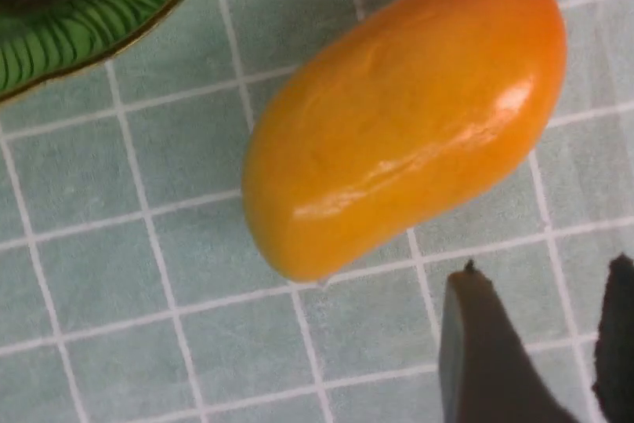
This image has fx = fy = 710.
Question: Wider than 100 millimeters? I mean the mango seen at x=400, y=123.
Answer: nope

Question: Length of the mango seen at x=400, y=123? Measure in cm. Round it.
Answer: 12

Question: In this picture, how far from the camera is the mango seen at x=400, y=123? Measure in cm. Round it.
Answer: 21

